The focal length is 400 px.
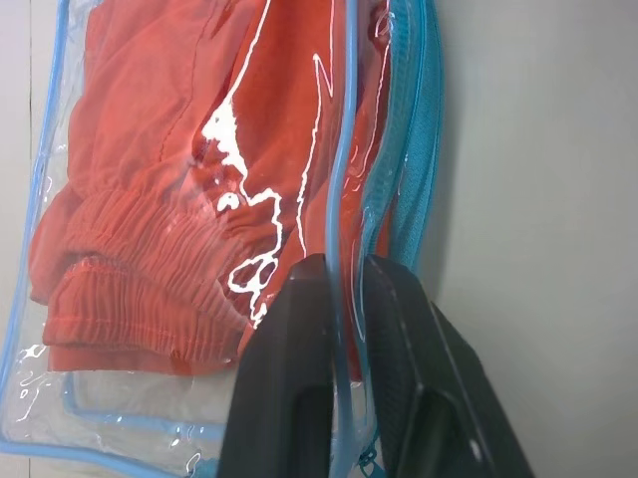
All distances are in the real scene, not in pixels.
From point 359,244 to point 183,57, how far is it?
0.112m

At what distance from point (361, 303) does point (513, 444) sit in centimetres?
3.9

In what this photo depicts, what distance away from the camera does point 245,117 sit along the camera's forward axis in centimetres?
13.2

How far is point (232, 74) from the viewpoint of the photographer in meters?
0.138

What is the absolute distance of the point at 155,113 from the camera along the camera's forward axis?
15.3cm

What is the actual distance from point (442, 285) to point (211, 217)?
7.9 cm

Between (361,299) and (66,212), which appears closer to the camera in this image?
(361,299)

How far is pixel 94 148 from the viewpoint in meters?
0.161

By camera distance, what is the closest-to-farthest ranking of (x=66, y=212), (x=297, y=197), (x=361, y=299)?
(x=361, y=299)
(x=297, y=197)
(x=66, y=212)

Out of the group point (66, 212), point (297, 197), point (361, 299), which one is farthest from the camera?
point (66, 212)

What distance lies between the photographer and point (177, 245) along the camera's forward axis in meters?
0.137

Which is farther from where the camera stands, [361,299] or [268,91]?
[268,91]

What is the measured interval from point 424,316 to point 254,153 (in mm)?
84

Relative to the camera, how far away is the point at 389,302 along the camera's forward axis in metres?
0.072

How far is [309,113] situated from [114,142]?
0.086 metres

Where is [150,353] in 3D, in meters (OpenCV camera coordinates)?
(-0.061, 0.041, 0.142)

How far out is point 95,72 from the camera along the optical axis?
6.74 inches

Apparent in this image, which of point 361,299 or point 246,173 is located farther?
point 246,173

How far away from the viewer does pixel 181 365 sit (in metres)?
0.141

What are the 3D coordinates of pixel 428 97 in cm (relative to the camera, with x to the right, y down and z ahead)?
(3.1, -4.2, 11.3)

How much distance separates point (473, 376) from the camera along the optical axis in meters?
0.061

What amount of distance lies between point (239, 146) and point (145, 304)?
0.066 meters

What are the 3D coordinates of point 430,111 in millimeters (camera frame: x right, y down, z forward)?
(32, -38, 114)
